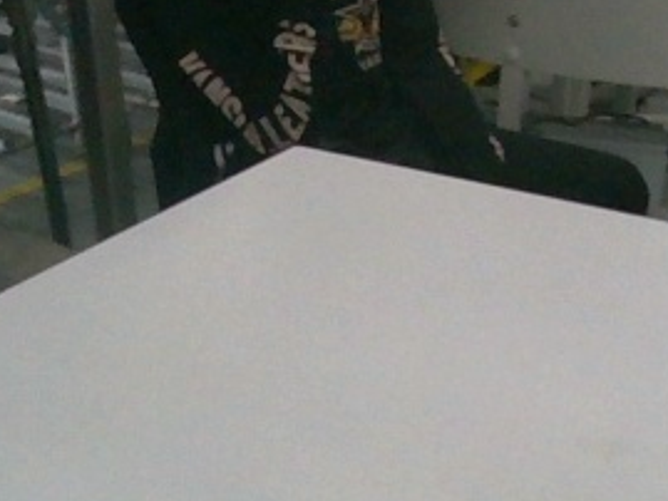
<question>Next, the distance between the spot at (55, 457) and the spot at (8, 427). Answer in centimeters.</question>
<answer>It's about 4.4 cm.</answer>
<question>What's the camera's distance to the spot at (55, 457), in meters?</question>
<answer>The depth is 0.533 m.</answer>
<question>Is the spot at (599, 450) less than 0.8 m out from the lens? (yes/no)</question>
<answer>yes</answer>
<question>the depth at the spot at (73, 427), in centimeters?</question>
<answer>Maybe 55.7 cm.</answer>
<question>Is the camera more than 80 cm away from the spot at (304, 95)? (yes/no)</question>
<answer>yes</answer>
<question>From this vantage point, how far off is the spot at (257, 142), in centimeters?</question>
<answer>143.1 cm or so.</answer>
